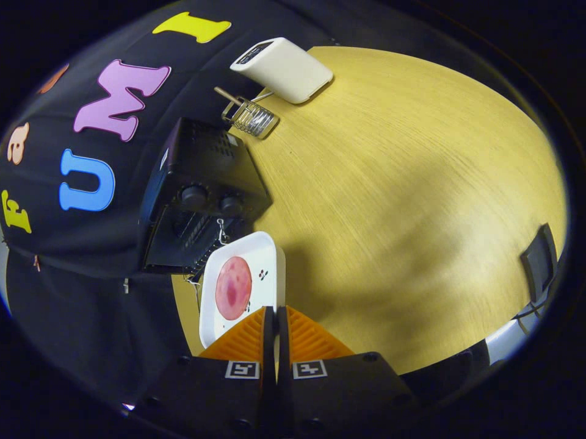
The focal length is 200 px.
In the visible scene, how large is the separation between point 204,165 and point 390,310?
1.131 ft

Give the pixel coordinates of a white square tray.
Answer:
(265, 258)

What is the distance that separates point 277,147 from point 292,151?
0.05 meters

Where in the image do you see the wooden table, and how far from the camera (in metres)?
[402, 202], 0.222 metres

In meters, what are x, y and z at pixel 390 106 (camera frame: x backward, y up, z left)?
(-0.237, 0.205, -0.156)

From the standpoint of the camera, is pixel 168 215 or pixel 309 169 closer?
pixel 168 215

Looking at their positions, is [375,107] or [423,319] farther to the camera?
[375,107]

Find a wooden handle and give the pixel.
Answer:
(226, 94)

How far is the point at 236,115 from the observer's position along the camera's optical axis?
37.7cm

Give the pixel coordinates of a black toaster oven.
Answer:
(201, 177)

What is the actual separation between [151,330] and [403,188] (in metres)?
1.20

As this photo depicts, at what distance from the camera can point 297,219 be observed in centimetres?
32.7

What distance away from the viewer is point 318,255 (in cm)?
29.0

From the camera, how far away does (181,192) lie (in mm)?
248

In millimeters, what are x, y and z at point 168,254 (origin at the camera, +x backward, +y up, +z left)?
(-367, -85, 270)

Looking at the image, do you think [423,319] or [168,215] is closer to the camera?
[423,319]

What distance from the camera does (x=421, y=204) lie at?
0.20 metres

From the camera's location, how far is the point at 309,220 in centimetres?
31.1

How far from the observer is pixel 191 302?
0.57 meters

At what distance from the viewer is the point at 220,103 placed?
1.962 ft

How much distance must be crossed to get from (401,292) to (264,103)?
57.6 centimetres
